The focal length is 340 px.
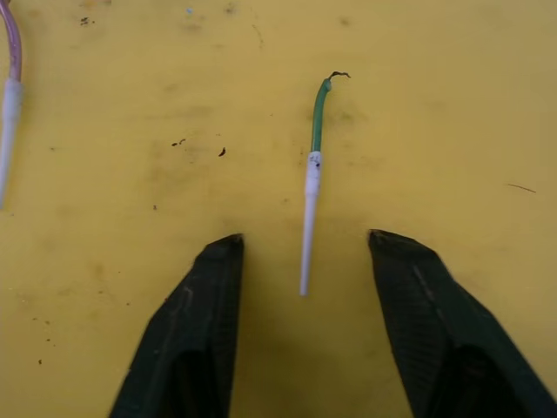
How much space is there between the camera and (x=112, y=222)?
0.341ft

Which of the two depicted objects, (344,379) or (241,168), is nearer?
(344,379)

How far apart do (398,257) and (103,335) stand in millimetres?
80

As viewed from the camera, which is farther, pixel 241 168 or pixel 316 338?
pixel 241 168

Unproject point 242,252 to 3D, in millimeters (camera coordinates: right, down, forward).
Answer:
(-10, 12, 96)

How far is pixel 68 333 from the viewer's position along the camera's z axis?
90 millimetres

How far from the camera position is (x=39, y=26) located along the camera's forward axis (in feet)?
0.41

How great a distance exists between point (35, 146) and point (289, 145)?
8.4 centimetres

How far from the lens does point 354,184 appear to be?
0.358ft

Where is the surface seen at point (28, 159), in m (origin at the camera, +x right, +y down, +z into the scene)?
(-0.081, -0.016, 0.109)

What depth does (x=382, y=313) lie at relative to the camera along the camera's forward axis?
9.3 cm

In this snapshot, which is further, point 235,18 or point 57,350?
point 235,18

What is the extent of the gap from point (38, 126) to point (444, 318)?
0.432 feet

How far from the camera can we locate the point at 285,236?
0.338 feet

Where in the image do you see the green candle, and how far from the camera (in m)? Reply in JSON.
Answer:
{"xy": [310, 178], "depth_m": 0.105}

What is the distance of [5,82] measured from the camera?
0.12 m

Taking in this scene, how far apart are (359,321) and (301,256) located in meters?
0.02

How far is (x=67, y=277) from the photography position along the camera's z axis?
0.10 meters
